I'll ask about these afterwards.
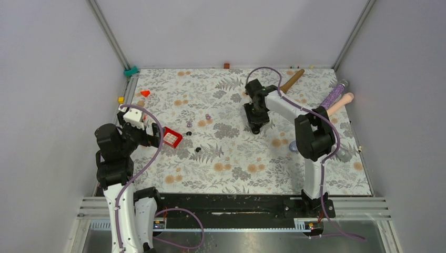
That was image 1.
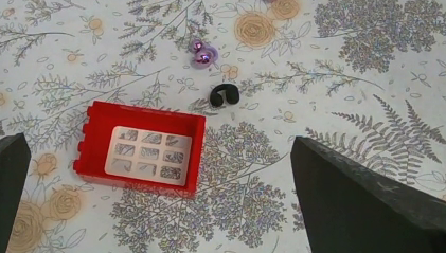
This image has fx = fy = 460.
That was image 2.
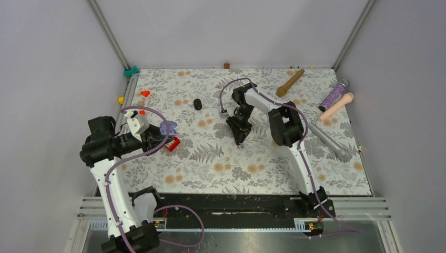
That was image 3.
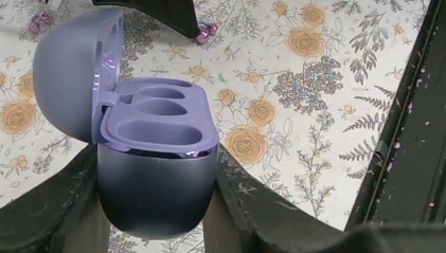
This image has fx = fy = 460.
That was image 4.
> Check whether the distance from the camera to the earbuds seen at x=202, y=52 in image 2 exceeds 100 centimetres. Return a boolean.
False
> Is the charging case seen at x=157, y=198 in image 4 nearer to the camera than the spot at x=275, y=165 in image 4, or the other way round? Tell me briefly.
Going with the charging case seen at x=157, y=198 in image 4.
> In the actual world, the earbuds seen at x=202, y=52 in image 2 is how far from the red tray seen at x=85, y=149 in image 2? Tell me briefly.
Estimated: 13.9 centimetres.
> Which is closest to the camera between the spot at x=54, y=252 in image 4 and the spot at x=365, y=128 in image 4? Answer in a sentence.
Pretty sure it's the spot at x=54, y=252 in image 4.
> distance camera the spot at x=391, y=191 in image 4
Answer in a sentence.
That's 45.7 centimetres.
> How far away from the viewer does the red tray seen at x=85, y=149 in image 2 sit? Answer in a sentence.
Its depth is about 36.9 centimetres.
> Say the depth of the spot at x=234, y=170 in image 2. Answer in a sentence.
It's about 40.0 centimetres away.
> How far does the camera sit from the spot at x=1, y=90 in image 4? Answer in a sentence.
Its depth is about 46.8 centimetres.
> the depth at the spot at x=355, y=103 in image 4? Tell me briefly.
Estimated at 49.8 centimetres.
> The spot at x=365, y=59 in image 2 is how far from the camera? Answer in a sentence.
Its depth is about 44.5 centimetres.
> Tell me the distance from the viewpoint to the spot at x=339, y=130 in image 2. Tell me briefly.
Maybe 41.9 centimetres.
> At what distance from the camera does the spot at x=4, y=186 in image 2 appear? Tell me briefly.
Somewhere near 12.4 centimetres.
